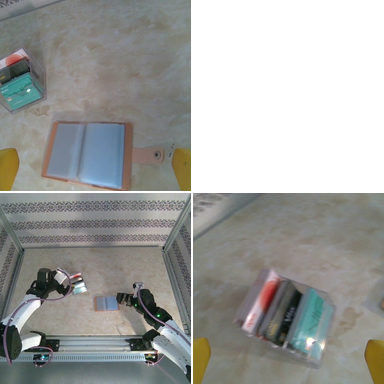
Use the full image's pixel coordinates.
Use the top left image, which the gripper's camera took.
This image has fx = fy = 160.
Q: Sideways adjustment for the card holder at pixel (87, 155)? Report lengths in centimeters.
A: 1.3 centimeters left
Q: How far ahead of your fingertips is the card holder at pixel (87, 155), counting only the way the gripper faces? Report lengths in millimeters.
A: approximately 125 millimeters
